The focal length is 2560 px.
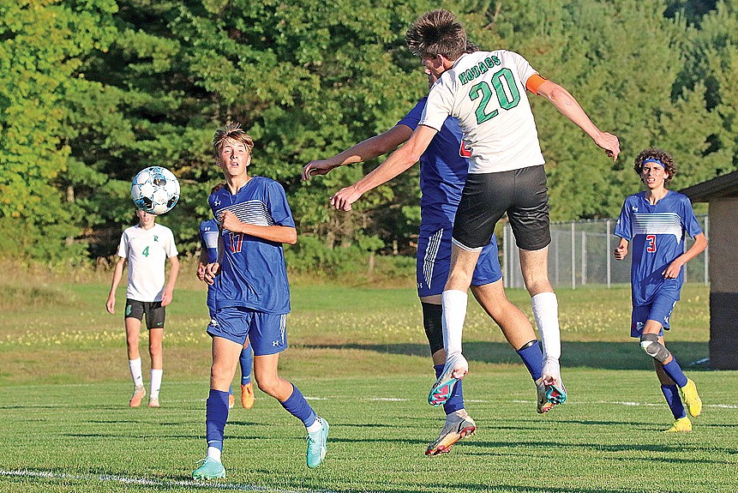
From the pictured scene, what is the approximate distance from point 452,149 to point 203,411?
35.0 ft

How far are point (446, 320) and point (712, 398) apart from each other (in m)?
13.9

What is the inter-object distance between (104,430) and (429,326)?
18.1 ft

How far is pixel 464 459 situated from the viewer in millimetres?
17810

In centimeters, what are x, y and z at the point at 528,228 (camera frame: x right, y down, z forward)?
(101, -11, 1619)

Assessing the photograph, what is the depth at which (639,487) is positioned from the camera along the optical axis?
14.8 m

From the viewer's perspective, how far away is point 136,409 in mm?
28904

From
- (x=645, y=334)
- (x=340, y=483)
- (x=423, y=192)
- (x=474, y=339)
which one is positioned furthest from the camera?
(x=474, y=339)

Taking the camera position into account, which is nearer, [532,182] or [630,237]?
[532,182]

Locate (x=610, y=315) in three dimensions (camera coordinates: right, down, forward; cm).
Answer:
(711, 204, 7525)

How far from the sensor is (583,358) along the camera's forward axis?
51.0m

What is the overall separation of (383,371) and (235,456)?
29.5 metres

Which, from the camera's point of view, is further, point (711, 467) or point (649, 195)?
point (649, 195)

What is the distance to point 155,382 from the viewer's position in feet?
99.1

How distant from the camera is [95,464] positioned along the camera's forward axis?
1745 cm

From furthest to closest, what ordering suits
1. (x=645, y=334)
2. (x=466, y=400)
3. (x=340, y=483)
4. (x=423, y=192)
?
(x=466, y=400)
(x=645, y=334)
(x=423, y=192)
(x=340, y=483)

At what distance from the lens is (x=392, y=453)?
725 inches

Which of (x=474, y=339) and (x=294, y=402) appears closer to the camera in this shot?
(x=294, y=402)

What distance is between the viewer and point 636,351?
2165 inches

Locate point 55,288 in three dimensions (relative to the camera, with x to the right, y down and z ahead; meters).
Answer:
(-9.28, 1.24, 75.75)

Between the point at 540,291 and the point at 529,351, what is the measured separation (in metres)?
0.67

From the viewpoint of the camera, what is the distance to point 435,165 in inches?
706

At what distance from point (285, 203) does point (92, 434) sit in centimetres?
595
